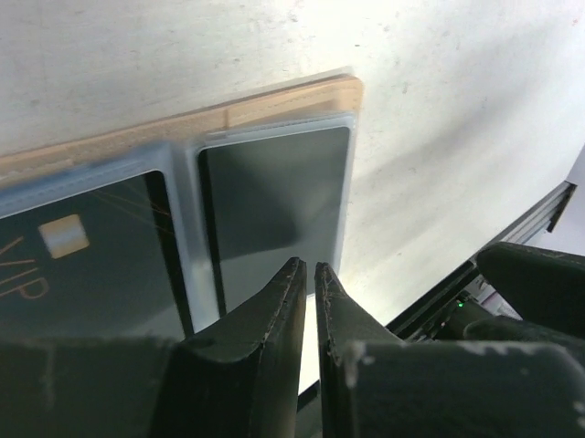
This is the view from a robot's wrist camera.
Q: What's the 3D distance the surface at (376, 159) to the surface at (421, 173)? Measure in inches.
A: 2.1in
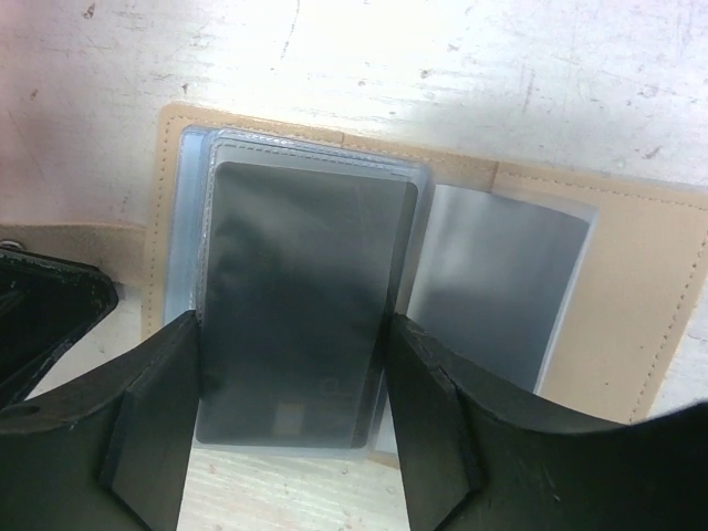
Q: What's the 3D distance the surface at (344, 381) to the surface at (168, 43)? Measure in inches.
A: 4.5in
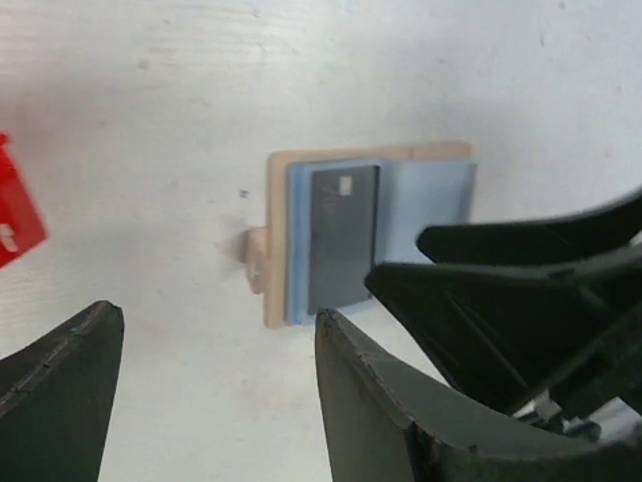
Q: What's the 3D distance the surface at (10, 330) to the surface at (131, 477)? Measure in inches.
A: 4.6in
